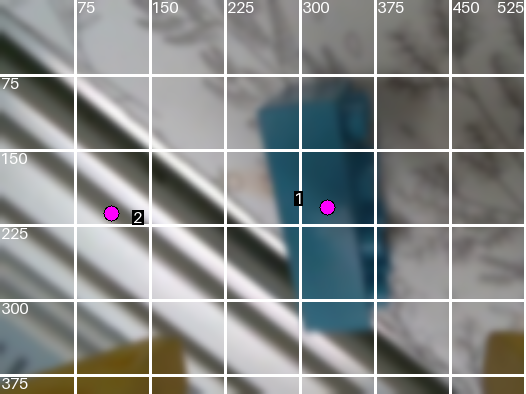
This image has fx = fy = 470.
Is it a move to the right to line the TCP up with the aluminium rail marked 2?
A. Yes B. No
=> B. No
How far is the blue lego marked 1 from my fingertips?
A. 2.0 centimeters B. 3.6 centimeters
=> B. 3.6 centimeters
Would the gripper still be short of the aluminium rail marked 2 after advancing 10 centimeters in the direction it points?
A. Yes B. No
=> B. No
